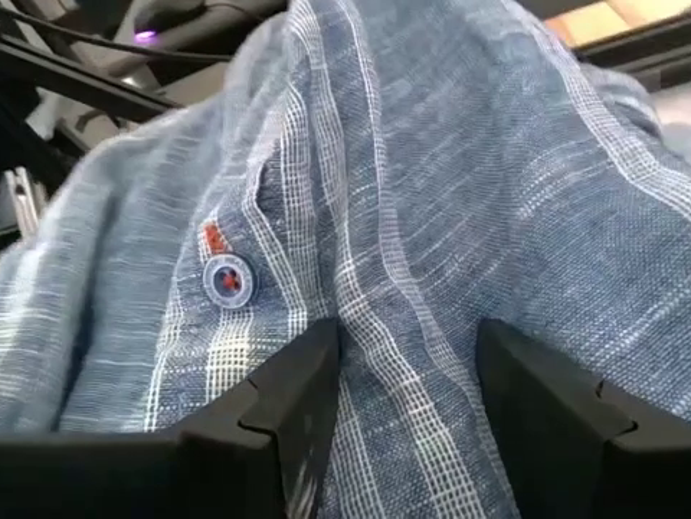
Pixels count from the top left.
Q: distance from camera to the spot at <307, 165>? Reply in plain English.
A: The camera is separated from the spot at <307, 165> by 12.5 cm.
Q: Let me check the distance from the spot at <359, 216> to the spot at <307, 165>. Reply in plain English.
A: distance from the spot at <359, 216> to the spot at <307, 165> is roughly 2.0 cm
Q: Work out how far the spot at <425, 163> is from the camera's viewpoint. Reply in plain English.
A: The picture puts the spot at <425, 163> at a depth of 12.8 cm.
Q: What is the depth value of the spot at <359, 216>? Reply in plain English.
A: In camera coordinates, the spot at <359, 216> has a depth of 12.1 cm.
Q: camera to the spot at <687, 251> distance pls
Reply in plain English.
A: From the lens, the spot at <687, 251> is about 9.2 cm away.
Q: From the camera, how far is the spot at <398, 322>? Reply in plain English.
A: The camera sees the spot at <398, 322> at a depth of 10.7 cm.
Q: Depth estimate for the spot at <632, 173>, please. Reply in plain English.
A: The camera is separated from the spot at <632, 173> by 10.4 cm.
